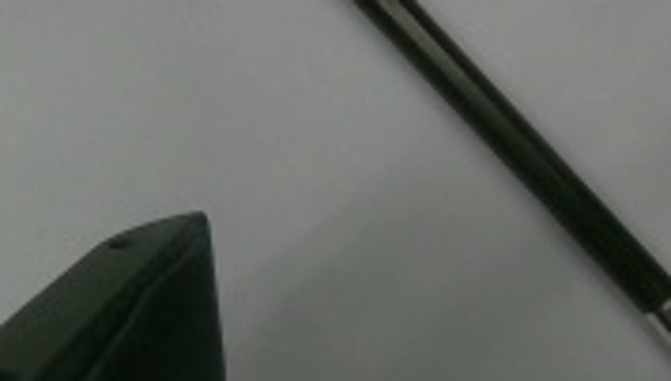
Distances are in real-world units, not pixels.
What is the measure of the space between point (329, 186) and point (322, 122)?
0.011 meters

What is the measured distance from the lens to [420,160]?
0.442 ft

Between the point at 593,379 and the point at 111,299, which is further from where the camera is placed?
the point at 593,379

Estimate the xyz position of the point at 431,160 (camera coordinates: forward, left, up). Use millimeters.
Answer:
(134, -16, 5)

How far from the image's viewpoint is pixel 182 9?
13.9 cm

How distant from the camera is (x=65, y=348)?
2.78 inches

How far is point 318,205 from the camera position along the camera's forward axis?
0.136 m

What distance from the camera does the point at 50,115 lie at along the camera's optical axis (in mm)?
140

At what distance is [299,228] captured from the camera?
136 millimetres

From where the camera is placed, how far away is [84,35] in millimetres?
140

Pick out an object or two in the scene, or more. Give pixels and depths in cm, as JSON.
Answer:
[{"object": "slim black makeup brush", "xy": [503, 137], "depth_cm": 13.1}]

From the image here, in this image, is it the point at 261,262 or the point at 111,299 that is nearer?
the point at 111,299

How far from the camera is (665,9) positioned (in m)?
0.131

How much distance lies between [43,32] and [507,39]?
0.075 m

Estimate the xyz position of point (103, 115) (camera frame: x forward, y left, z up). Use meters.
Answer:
(0.139, 0.036, 0.012)

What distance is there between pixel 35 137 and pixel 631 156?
97mm

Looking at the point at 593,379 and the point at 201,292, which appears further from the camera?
the point at 593,379

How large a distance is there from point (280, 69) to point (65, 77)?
0.112 ft
